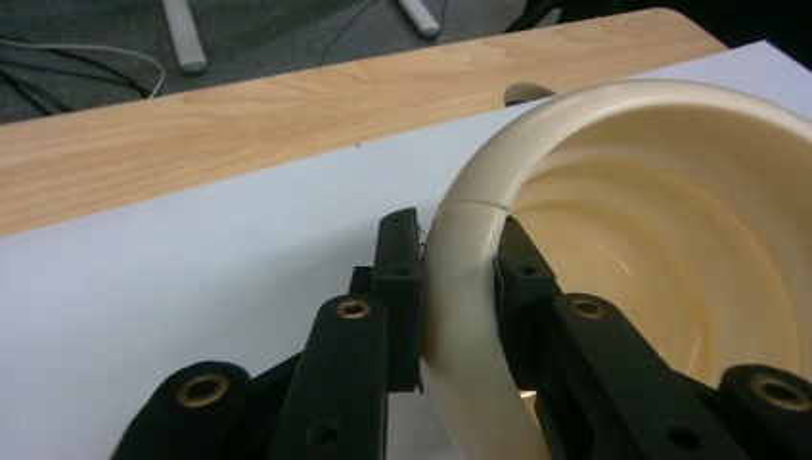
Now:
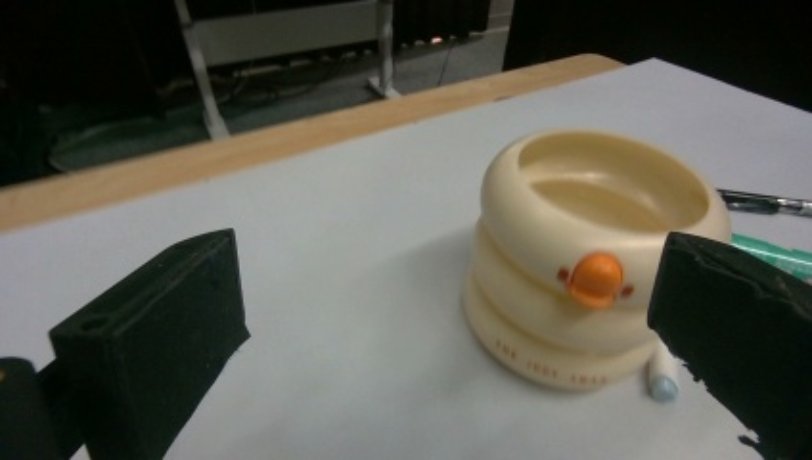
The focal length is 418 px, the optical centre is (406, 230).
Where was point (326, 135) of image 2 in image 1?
[209, 134]
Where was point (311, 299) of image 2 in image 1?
out of view
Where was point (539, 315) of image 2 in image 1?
out of view
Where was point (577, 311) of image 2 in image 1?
out of view
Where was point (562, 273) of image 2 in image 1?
out of view
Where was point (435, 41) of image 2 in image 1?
out of view
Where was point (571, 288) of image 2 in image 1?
out of view
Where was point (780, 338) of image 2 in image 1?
on the gripper
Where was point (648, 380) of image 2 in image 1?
out of view
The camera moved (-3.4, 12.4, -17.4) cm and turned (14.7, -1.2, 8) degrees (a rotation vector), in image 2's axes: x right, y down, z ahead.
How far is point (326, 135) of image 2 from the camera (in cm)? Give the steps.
In image 1: (209, 134)
Lens distortion: small
Without the rotation = (209, 134) rotated by (-14.7, 1.2, -8) degrees = (219, 270)
Disparity in y = 270 - 135 = 135 px
Pixels from centre = 270 - 230 = 40 px
Depth = (focal length * move down - pixels from centre * move ahead) / disparity = (418 * 12.4 - 40 * (-17.4)) / 135 = (5183.2 - (-696)) / 135 = 5879.2 / 135 = 43.5 cm
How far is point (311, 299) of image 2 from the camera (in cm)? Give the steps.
In image 1: out of view, so can't triangulate
Depth: about 24.7 cm
